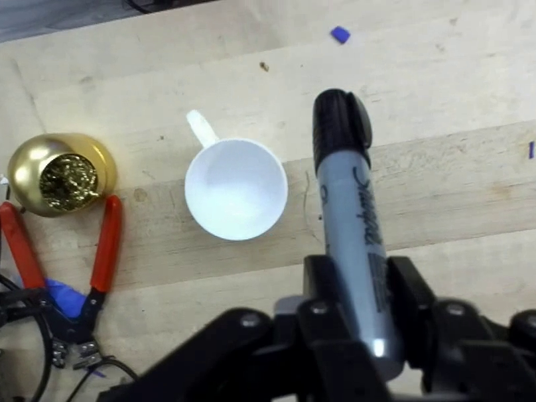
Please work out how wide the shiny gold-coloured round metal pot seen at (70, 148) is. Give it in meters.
0.082 meters

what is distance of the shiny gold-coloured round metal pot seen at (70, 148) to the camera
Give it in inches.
14.6 inches

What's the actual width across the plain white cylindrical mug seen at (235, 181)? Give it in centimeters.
7.3 centimeters

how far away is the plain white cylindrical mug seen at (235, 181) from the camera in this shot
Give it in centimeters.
36.3 centimeters

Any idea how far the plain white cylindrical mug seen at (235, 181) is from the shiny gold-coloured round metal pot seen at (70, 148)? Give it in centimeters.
12.9 centimeters

